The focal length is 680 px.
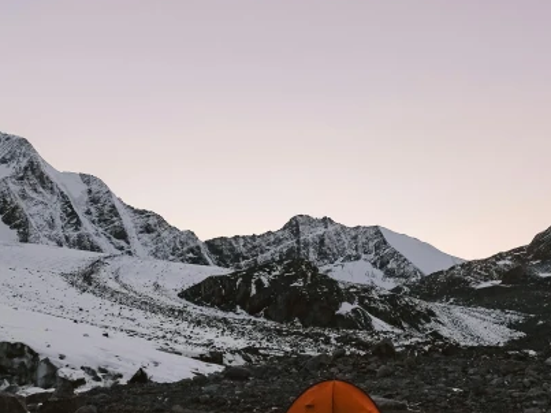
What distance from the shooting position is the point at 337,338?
47.8 meters

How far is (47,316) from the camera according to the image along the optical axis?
30.9m

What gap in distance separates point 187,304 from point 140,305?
30.5ft

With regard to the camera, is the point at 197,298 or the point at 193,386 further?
the point at 197,298

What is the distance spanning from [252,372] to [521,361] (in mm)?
11555

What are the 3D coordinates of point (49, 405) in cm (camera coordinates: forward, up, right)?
(1441, -412, -462)

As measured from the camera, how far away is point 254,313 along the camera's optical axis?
205 feet

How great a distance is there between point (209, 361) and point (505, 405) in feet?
50.5

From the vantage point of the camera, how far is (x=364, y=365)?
26057 millimetres

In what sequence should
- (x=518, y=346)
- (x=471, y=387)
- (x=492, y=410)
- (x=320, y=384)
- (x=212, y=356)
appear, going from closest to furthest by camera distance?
1. (x=320, y=384)
2. (x=492, y=410)
3. (x=471, y=387)
4. (x=212, y=356)
5. (x=518, y=346)

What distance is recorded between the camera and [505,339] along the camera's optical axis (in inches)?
2074

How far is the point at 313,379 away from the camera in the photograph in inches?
867

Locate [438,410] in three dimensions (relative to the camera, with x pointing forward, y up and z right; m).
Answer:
(15.59, -4.81, 3.82)

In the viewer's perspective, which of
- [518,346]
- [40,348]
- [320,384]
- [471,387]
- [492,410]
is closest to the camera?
[320,384]

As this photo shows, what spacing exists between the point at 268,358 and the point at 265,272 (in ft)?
122

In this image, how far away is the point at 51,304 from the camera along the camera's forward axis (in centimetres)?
4168

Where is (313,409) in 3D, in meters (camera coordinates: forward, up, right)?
(13.08, -3.95, 0.75)

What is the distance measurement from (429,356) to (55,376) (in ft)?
55.2

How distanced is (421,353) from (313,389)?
2077cm

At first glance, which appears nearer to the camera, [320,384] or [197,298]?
[320,384]

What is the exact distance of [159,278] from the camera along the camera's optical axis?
2894 inches

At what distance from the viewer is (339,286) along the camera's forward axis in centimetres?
6718
